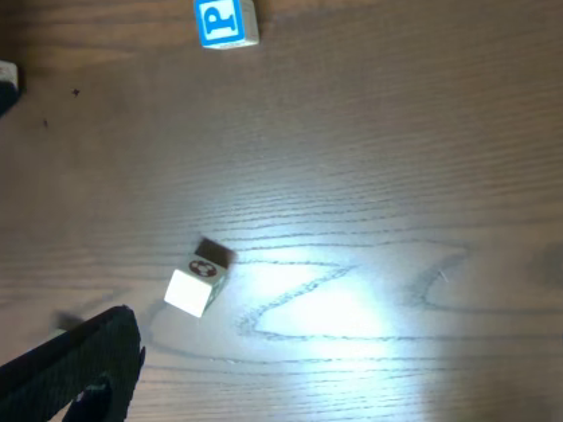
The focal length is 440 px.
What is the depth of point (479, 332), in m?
0.330
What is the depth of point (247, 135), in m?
0.319
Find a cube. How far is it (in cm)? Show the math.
Position in the image: (225, 12)
Opposite edges: (198, 25), (255, 16)
Apparent size = sqrt((255 - 198)**2 + (25 - 16)**2) = 58 px
Physical size ~ 3.7 cm
Distance = focal length * physical size / apparent size = 440 * 3.7 / 58 = 28.1 cm
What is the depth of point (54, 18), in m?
0.318
